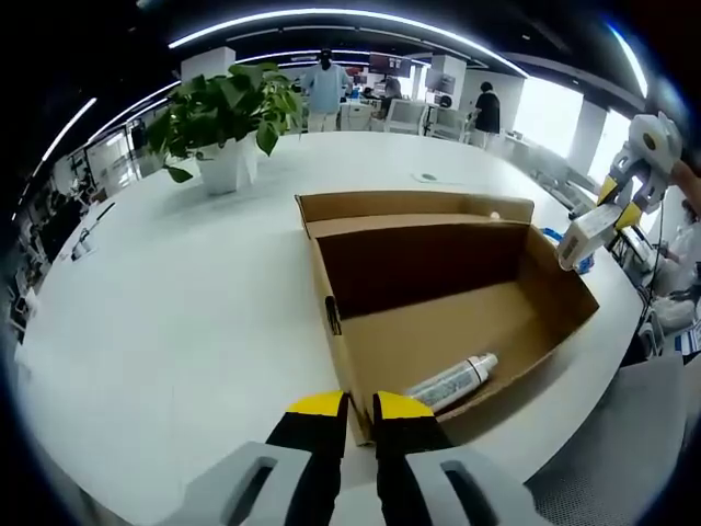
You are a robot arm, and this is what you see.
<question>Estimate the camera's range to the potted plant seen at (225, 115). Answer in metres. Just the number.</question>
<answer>0.265</answer>
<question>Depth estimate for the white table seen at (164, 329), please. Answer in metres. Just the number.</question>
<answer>0.204</answer>
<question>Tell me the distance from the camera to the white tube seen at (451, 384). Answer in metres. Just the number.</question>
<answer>0.168</answer>
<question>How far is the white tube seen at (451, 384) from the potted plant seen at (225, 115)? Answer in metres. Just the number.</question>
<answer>0.499</answer>
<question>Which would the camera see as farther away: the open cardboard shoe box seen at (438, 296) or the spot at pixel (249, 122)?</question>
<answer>spot at pixel (249, 122)</answer>
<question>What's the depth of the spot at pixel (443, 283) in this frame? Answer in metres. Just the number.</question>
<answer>0.272</answer>
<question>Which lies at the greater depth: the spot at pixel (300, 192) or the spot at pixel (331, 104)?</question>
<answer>spot at pixel (331, 104)</answer>
